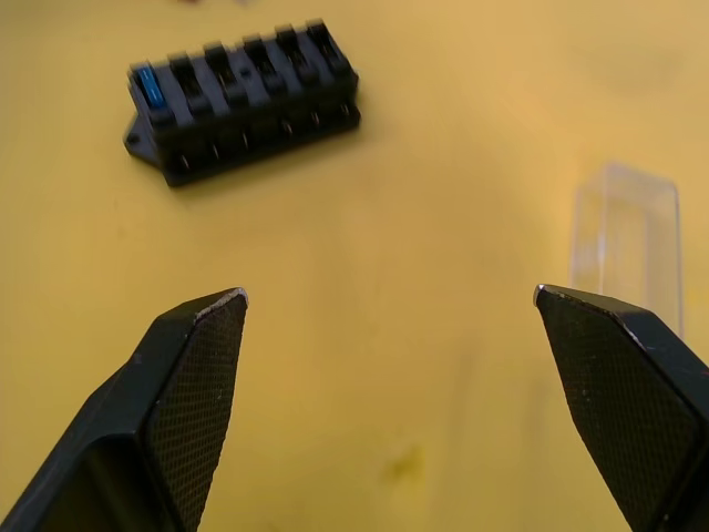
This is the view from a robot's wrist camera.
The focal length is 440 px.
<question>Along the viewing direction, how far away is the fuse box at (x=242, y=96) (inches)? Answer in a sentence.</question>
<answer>Along the camera's viewing axis, the fuse box at (x=242, y=96) is 6.8 inches out.</answer>
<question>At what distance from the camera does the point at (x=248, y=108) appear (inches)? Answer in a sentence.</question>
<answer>Along the camera's viewing axis, the point at (x=248, y=108) is 6.9 inches out.</answer>
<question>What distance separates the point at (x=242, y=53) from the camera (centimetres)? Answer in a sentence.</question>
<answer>The distance between the lens and the point at (x=242, y=53) is 18.5 centimetres.</answer>
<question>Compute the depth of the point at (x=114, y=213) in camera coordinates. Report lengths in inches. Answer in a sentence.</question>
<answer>The point at (x=114, y=213) appears at a camera distance of 7.0 inches.</answer>
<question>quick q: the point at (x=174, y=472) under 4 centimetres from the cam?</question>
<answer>no</answer>
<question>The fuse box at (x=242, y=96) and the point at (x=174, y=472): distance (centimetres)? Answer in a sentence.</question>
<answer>The distance separating the fuse box at (x=242, y=96) and the point at (x=174, y=472) is roughly 14.8 centimetres.</answer>
